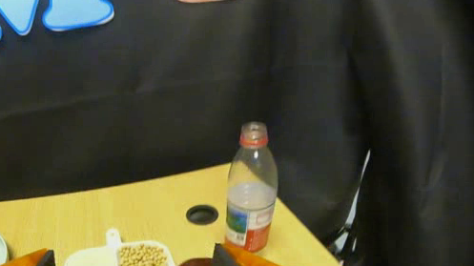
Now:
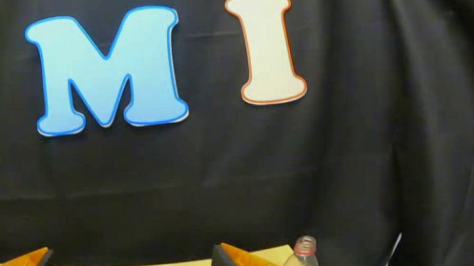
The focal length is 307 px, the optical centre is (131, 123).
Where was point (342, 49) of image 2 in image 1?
out of view
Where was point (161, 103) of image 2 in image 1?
[83, 4]
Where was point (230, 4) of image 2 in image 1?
out of view
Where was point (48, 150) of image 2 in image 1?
out of view
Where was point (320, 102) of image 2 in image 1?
[262, 3]
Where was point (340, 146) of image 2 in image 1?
[289, 51]
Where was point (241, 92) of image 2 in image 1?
out of view
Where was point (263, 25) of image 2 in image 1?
out of view
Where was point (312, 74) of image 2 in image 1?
out of view
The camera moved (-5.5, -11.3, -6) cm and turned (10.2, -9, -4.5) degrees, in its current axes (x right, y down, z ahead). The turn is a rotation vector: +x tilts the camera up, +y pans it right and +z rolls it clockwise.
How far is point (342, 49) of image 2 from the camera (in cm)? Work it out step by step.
In image 1: out of view, so can't triangulate
Estimated depth ≈ 62.8 cm
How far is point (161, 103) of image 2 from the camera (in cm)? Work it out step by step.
In image 1: (83, 4)
Lens distortion: too large to triangulate
Estimated depth ≈ 67.6 cm
